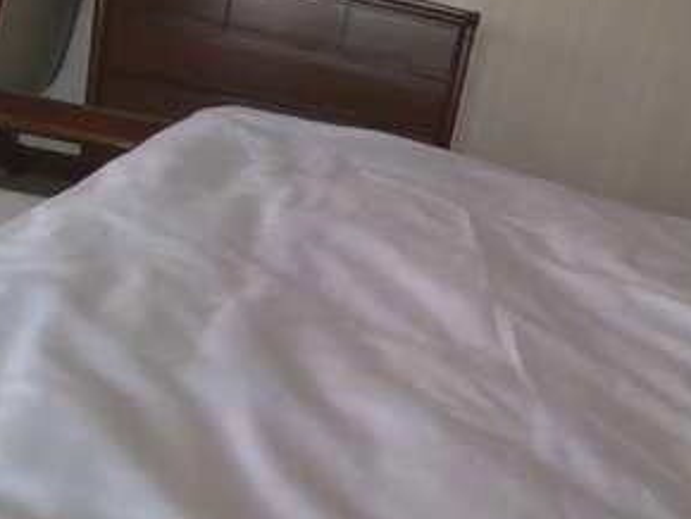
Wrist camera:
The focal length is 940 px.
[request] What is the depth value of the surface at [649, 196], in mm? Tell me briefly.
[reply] From the lens, the surface at [649, 196] is about 3569 mm away.
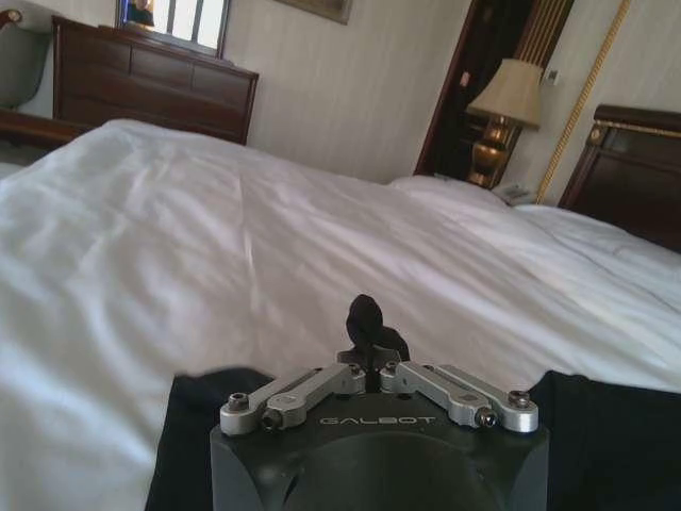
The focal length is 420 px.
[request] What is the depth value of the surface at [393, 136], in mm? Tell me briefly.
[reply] From the lens, the surface at [393, 136] is about 3675 mm away.
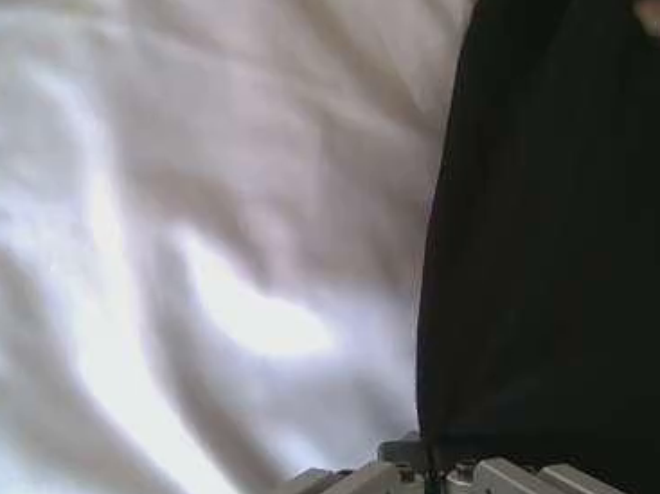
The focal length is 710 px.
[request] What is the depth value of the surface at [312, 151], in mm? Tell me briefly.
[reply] From the lens, the surface at [312, 151] is about 330 mm away.
